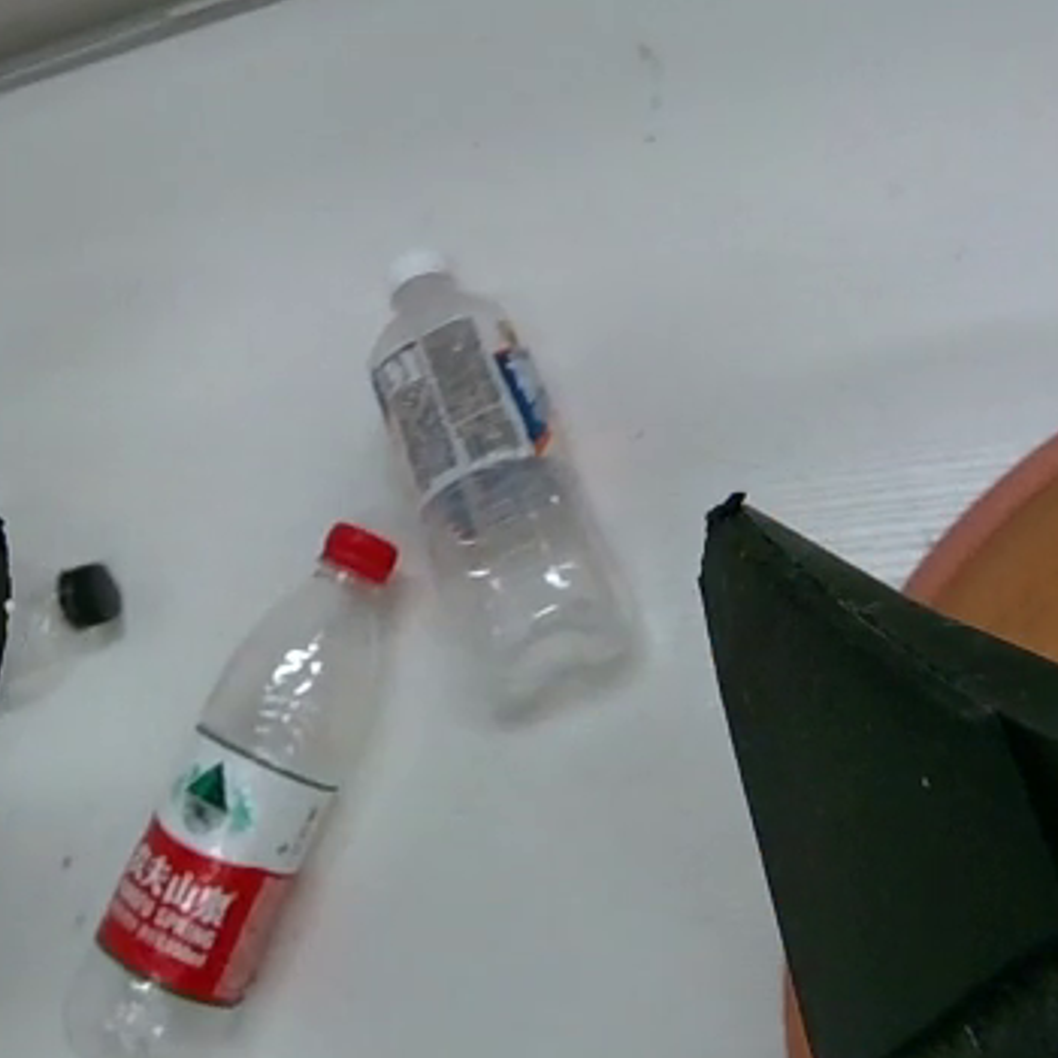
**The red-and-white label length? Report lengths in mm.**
86mm

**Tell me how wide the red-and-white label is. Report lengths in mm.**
60mm

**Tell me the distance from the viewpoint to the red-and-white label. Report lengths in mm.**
446mm

